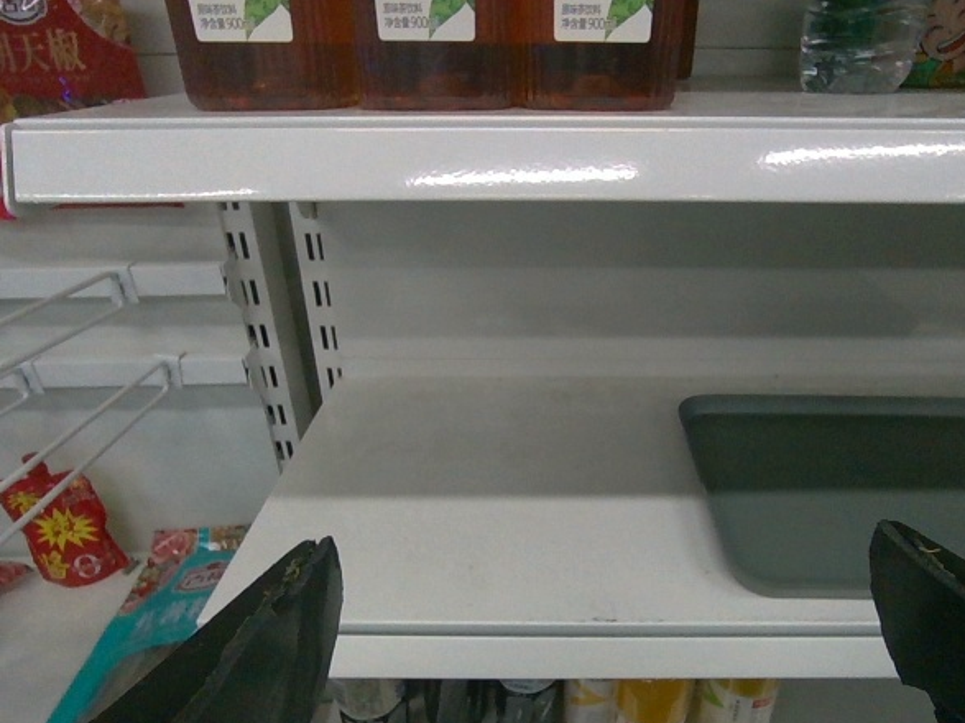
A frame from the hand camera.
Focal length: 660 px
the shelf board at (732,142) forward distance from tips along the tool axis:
18 centimeters
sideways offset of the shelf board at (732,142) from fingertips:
6 centimeters to the right
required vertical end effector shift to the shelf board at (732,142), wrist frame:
3 centimeters up
